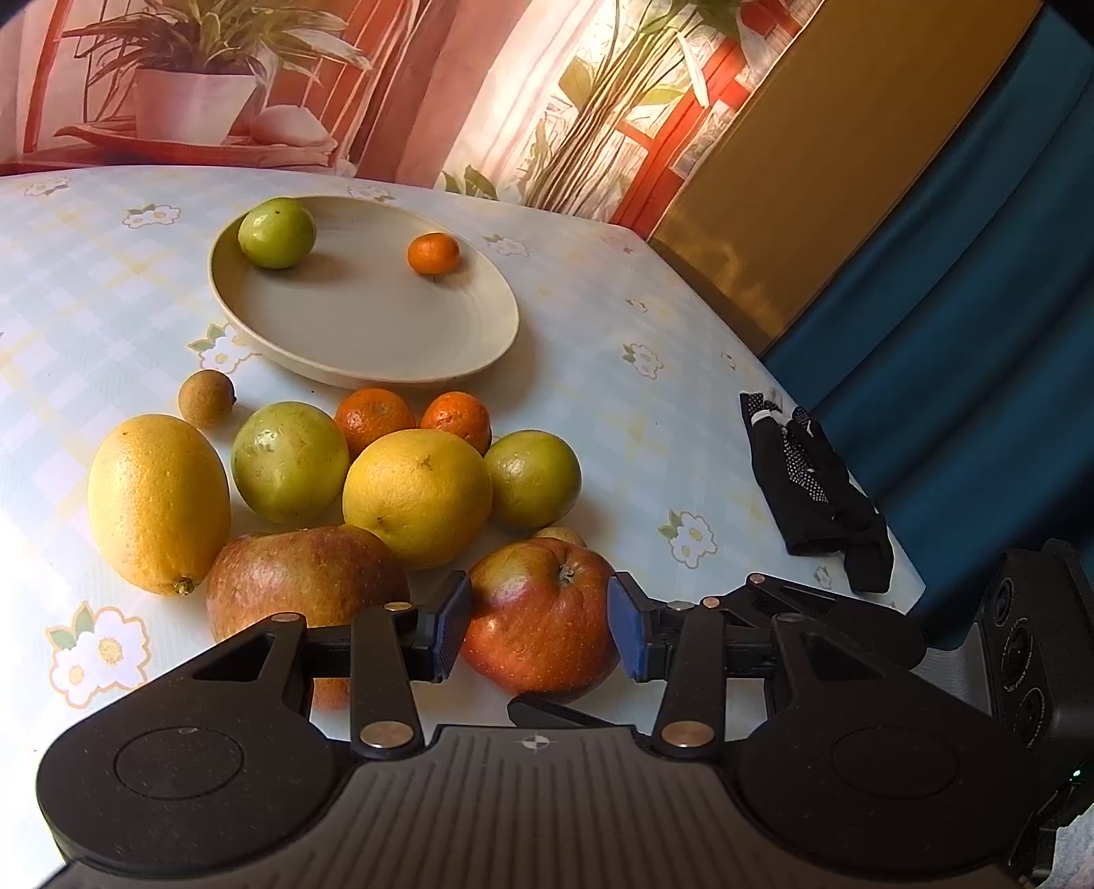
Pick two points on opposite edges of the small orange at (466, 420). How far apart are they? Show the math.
Physical size ≈ 3.0 cm
Edges: (430, 404), (491, 431)
Apparent size = √((491 - 430)² + (431 - 404)²) = 67 px
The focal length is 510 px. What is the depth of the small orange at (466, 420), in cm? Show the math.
Depth = focal length · physical size / apparent size = 510 · 3.0 / 67 = 22.8 cm
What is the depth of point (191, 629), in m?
0.146
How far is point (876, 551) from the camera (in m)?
0.334
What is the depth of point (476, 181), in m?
0.606
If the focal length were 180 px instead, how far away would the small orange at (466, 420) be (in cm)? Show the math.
Depth = focal length · physical size / apparent size = 180 · 3.0 / 67 = 8.1 cm
